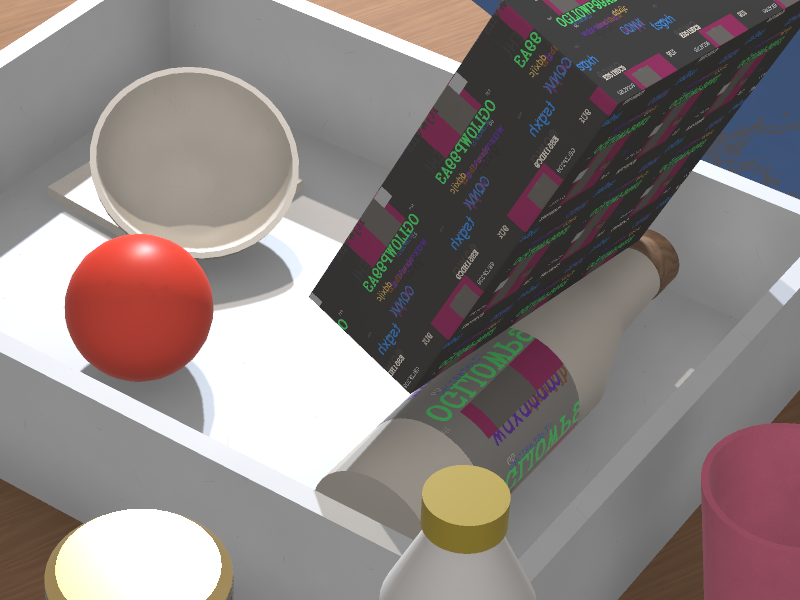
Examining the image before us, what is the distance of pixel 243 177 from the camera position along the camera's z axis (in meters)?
1.213

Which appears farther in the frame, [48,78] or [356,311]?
[48,78]

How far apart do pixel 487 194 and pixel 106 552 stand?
0.200 meters

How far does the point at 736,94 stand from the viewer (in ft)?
3.489

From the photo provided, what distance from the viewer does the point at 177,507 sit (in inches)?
39.65

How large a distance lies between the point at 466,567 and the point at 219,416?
29.4 cm

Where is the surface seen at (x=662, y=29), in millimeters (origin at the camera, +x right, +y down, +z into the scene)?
(101, -104, 945)

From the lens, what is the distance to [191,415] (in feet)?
3.626

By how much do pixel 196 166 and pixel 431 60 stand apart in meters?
0.127

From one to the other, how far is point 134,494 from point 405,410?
0.386ft

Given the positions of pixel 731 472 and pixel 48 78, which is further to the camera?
pixel 48 78

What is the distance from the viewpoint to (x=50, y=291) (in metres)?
1.170

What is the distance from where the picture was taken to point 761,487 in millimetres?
1007

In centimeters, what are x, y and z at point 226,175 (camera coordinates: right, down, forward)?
(-8.5, -6.1, 121.1)

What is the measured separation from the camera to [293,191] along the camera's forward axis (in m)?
1.188

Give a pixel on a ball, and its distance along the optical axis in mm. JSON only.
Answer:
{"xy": [139, 307], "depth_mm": 1078}

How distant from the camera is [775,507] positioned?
3.324 ft

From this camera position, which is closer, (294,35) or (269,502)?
(269,502)
